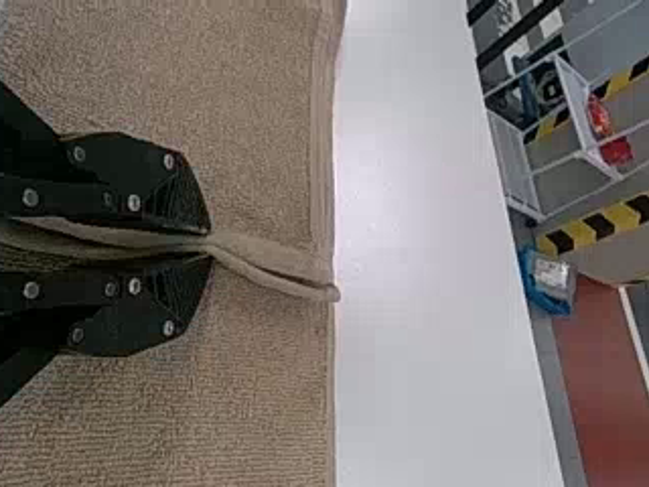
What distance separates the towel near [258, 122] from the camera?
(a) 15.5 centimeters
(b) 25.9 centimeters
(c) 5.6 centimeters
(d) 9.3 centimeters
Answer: b
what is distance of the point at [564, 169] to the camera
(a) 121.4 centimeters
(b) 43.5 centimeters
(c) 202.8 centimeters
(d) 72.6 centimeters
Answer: c
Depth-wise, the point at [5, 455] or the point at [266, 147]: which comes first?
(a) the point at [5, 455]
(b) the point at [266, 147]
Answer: a
